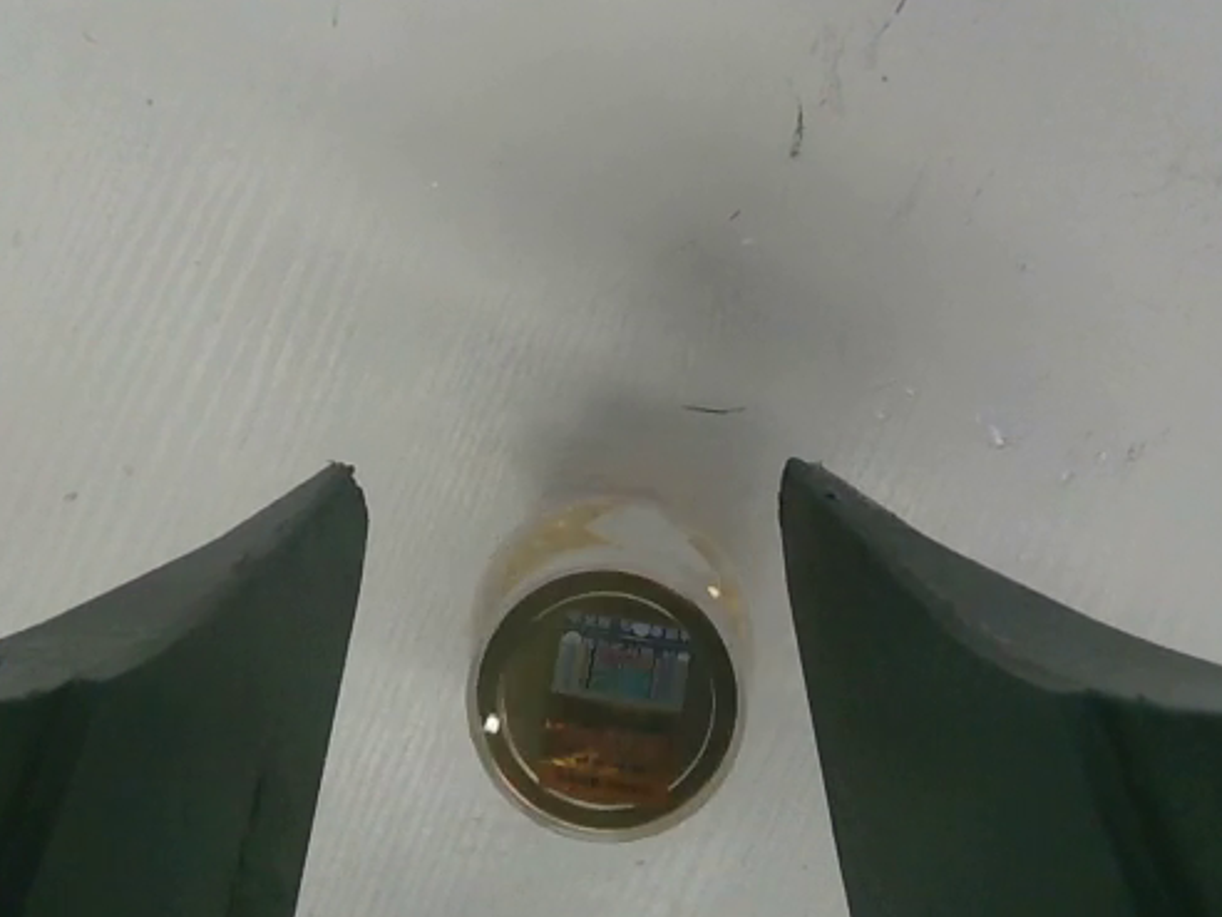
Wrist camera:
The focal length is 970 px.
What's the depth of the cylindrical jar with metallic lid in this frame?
roughly 0.141 m

